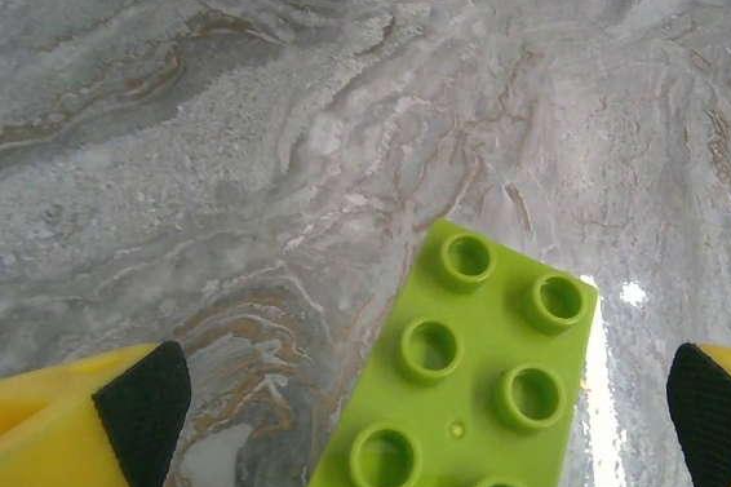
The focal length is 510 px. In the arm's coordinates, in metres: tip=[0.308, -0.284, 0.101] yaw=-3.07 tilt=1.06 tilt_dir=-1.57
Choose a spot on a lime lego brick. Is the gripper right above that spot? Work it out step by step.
Lime lego brick: pixel (463, 401)
Spot straight below the gripper: (426, 373)
Offset right in the picture ≈ 0.002 m
Offset up in the picture ≈ -0.009 m
Picture right, in the arm's axes = (cos(yaw), sin(yaw)) = (cos(-3.07), sin(-3.07)) = (-0.997, -0.072)
Picture up, in the arm's axes = (-sin(yaw), cos(yaw)) = (0.072, -0.997)
Move = offset right * picture right + offset up * picture up = 0.002 * (-0.997, -0.072) + (-0.009) * (0.072, -0.997) = (-0.003, 0.009) m
Target = tip + move = (0.308, -0.284) + (-0.003, 0.009) = (0.305, -0.275) m
Distance to move = sqrt((-0.003)^2 + 0.009^2) = 0.009 m
Lined up (within 0.02 m)? 0.009 < 0.02, so yes
